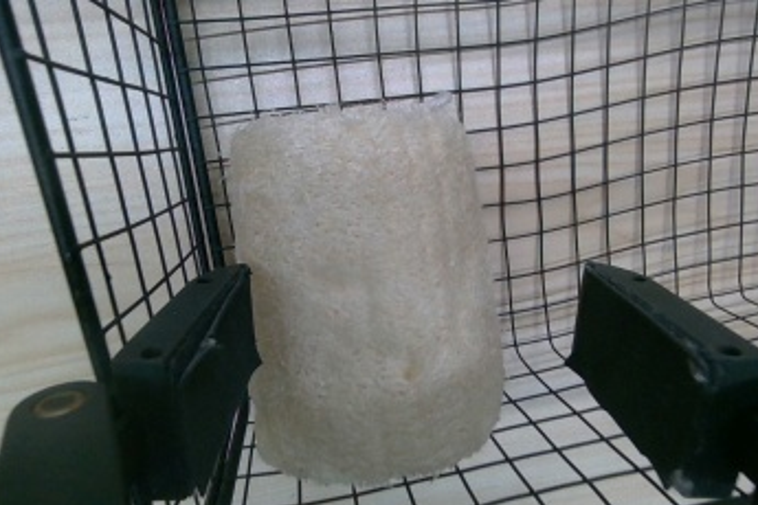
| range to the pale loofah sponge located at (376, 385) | 95 millimeters |
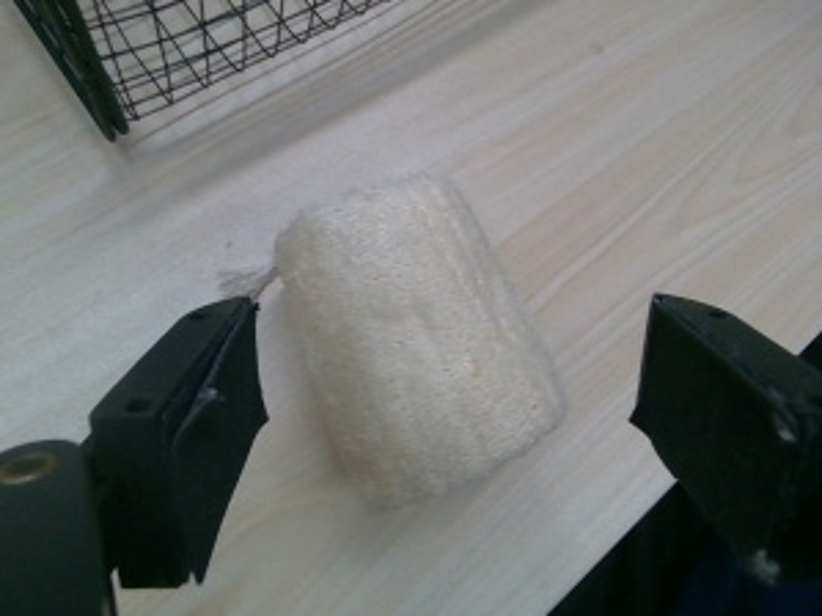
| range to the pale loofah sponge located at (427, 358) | 145 millimeters |
